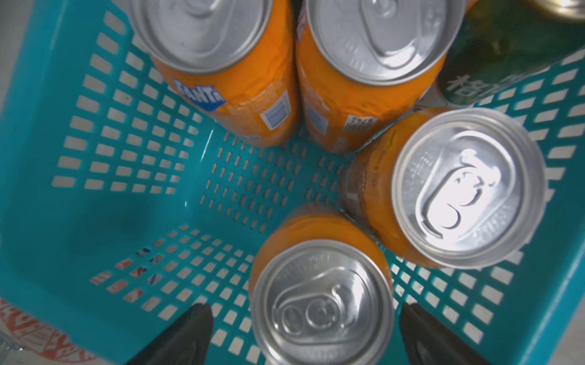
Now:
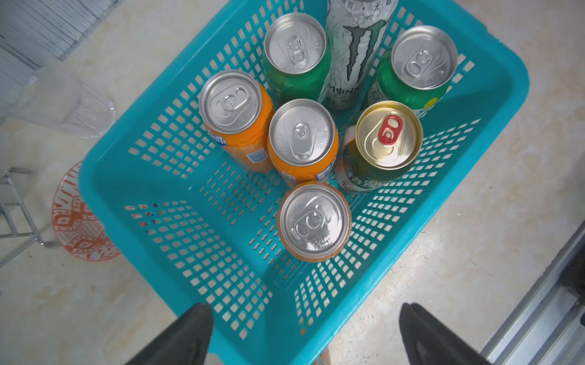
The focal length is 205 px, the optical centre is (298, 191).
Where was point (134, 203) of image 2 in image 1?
[106, 266]
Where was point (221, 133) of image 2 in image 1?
[205, 75]
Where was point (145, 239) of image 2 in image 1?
[144, 324]
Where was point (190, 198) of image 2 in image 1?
[192, 218]
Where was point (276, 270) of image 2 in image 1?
hidden
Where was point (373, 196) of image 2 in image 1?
hidden
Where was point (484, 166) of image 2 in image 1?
out of view
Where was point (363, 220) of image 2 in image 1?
hidden
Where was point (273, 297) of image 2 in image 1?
hidden
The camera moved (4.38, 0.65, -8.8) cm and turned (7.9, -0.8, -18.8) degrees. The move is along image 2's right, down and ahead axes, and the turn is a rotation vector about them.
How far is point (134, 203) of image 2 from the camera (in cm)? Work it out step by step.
Same point in image 1: (106, 266)
Lens distortion: small
Without the rotation = (106, 266) rotated by (-7.9, 0.8, 18.8) degrees = (85, 229)
Parallax in x = 85 - 134 = -49 px
Pixels from centre = 85 - 298 = -213 px
Depth = (focal length × move right - pixels from centre × move ahead) / parallax = (205 × 4.38 - (-213) × (-8.8)) / (-49) = (897.9 - 1874.4) / (-49) = -976.5 / (-49) = 19.9 cm
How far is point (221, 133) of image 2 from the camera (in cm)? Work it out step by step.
Same point in image 1: (205, 75)
Lens distortion: small, but non-square pixels can throw off triangulation
Estimated depth ≈ 17.1 cm
